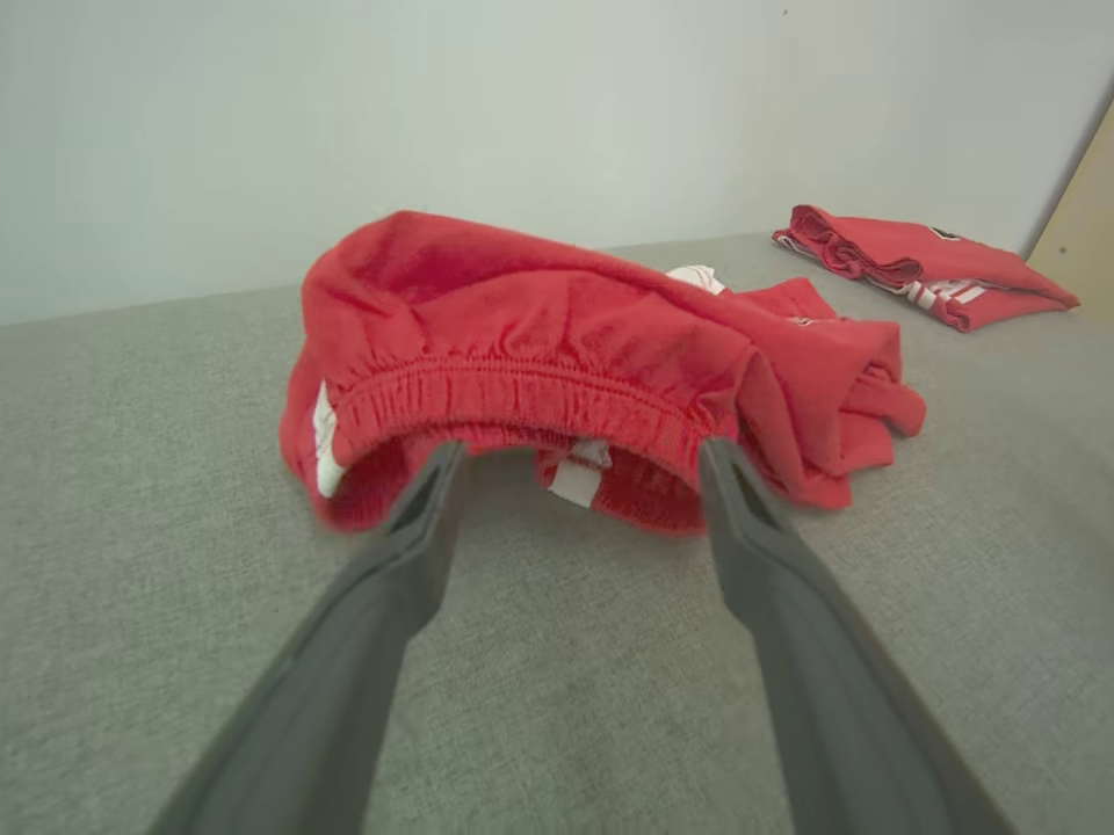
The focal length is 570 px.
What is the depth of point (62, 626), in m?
0.151
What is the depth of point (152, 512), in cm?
18.4
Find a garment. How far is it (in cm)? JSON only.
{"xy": [970, 282], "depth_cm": 40.8}
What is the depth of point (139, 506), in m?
0.186
